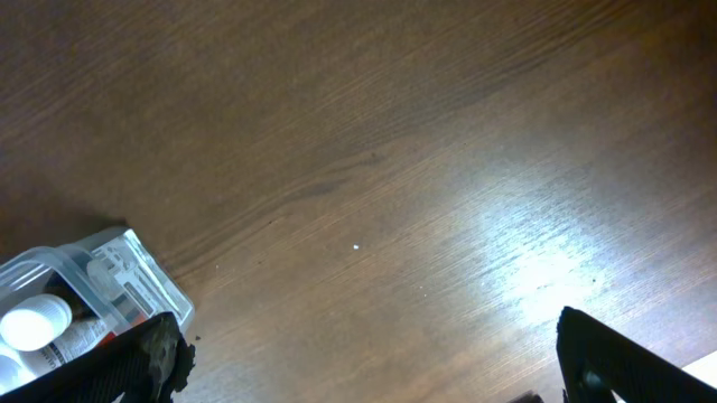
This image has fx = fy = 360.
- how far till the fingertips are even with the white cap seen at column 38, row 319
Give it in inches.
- 3.8 inches along the approach axis.
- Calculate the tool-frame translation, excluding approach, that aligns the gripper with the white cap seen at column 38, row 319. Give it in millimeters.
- Move the gripper 195 millimeters to the left and 87 millimeters down.
